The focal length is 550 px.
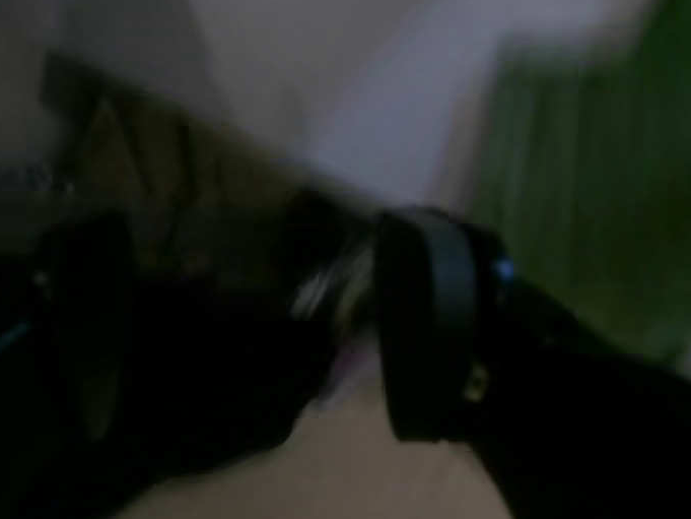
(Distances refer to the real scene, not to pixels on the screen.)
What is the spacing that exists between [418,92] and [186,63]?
15.8 cm

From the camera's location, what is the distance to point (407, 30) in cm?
29.2

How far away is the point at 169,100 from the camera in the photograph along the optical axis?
13.91 inches

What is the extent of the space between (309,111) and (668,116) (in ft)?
0.545

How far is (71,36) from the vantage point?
0.385m

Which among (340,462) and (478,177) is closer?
(478,177)

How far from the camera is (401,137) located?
0.954ft

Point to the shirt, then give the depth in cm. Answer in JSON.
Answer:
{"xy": [670, 153], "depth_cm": 24.7}

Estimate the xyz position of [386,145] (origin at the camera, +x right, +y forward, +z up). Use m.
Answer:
(0.020, 0.294, 0.059)

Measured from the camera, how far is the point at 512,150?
0.889 feet

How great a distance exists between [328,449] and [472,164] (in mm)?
886

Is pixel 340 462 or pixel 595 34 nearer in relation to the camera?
pixel 595 34

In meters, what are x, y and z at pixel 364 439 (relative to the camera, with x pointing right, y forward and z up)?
(0.031, 1.036, -0.335)

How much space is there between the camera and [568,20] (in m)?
0.263

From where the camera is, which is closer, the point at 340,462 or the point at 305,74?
the point at 305,74

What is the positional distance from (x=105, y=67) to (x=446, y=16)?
0.237m

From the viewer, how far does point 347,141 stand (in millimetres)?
302

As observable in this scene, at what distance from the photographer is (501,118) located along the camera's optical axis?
0.273 m
